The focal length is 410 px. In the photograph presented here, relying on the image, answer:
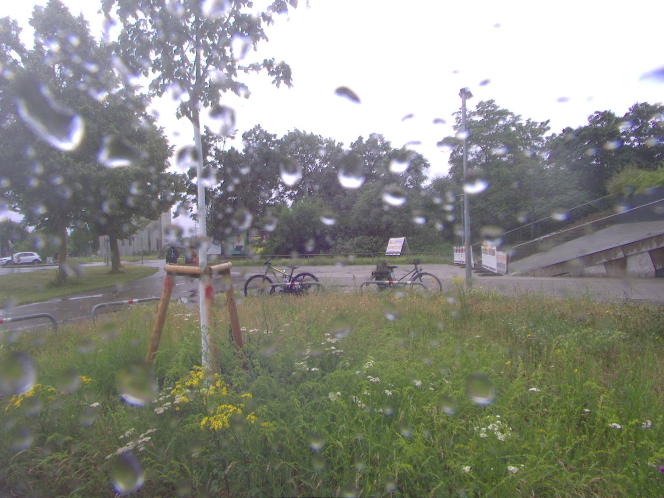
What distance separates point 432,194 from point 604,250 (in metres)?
32.9

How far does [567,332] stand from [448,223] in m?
41.0

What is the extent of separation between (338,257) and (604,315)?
108ft

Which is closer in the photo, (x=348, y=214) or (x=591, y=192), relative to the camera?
(x=591, y=192)

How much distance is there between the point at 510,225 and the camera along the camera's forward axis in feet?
136

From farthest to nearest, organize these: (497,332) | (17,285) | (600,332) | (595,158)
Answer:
(595,158), (17,285), (497,332), (600,332)

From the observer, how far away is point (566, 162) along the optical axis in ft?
122

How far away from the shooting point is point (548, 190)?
37.7m

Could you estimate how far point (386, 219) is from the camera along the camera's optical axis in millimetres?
40974

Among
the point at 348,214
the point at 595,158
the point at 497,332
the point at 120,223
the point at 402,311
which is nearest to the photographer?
the point at 497,332

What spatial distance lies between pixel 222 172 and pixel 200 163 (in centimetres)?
5010

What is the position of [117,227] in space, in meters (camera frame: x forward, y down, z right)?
(28.97, -1.51, -15.67)

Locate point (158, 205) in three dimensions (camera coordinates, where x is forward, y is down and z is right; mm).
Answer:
(27693, -2927, -12055)

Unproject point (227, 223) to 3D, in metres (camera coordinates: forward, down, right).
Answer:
(47.51, -2.94, -12.31)

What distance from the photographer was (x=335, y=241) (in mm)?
43571

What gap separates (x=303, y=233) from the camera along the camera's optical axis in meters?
44.0

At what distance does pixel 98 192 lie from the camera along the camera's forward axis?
51.3ft

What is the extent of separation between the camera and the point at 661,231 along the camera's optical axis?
44.8ft

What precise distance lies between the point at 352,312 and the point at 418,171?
132ft

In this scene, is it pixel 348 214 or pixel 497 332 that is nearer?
pixel 497 332

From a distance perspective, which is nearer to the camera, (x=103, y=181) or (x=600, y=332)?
(x=600, y=332)

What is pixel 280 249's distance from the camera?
135ft

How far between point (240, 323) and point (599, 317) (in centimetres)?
500
